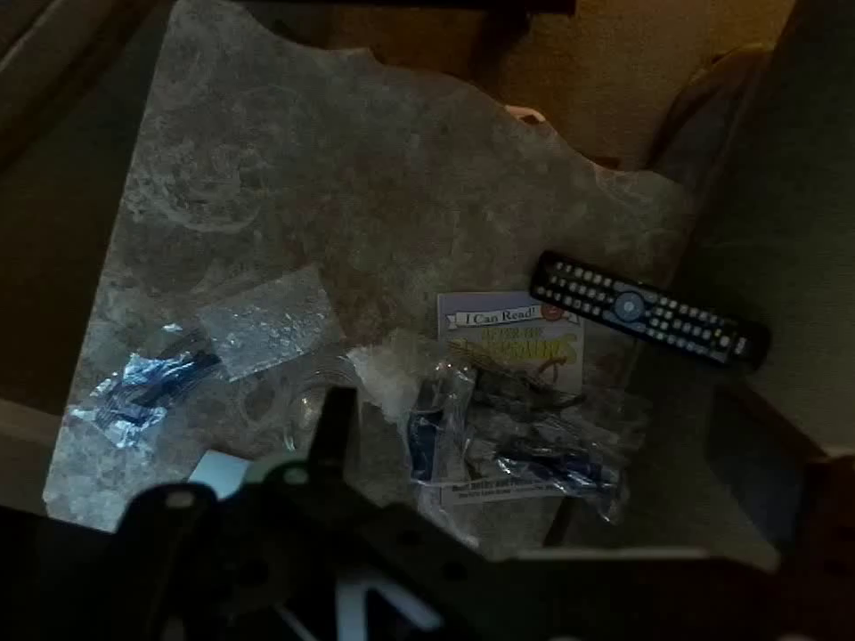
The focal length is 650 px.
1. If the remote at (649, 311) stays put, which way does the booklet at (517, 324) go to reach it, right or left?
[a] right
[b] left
a
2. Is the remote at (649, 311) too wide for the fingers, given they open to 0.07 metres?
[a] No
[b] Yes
a
